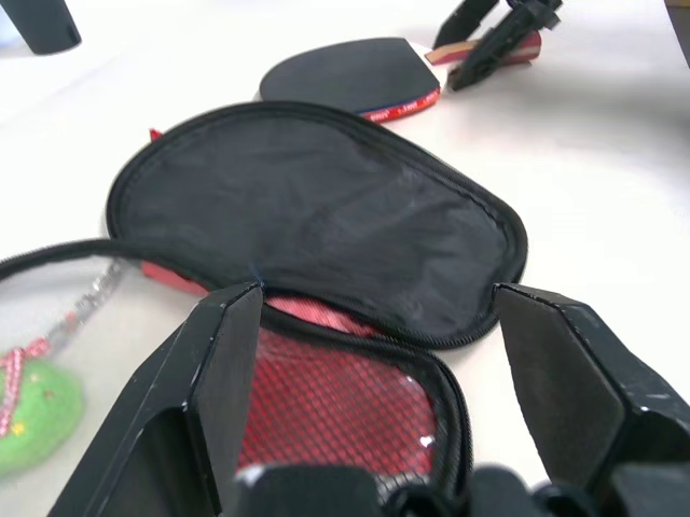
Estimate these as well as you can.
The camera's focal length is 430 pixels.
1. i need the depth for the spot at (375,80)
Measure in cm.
35.0 cm
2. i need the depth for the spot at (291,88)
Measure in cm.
35.3 cm
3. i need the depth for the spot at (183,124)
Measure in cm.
29.5 cm
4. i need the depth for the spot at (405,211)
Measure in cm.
24.3 cm
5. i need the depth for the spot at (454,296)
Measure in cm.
20.1 cm
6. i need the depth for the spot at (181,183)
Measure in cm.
26.2 cm
